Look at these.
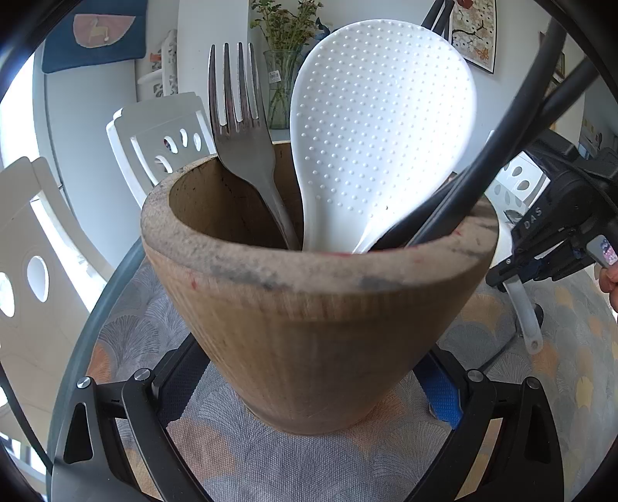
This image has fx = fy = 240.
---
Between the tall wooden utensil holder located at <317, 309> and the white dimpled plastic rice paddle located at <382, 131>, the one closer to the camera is the tall wooden utensil holder.
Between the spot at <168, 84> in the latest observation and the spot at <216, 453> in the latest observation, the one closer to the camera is the spot at <216, 453> in the latest observation.
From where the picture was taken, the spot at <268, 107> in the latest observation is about sixty-seven centimetres away.
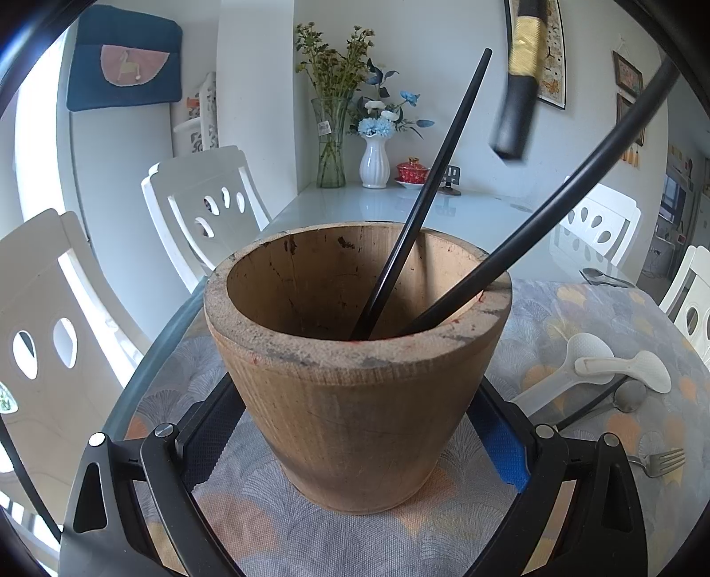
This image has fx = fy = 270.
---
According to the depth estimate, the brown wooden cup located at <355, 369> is four centimetres from the camera.
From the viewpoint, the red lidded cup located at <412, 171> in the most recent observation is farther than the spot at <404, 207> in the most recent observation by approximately fourteen centimetres.
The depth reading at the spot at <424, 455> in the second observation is seven centimetres.
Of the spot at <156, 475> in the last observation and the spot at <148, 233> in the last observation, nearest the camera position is the spot at <156, 475> in the last observation.
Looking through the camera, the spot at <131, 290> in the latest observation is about sixty-six centimetres away.
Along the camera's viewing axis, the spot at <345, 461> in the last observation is six centimetres out.
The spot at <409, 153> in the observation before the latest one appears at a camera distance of six centimetres.
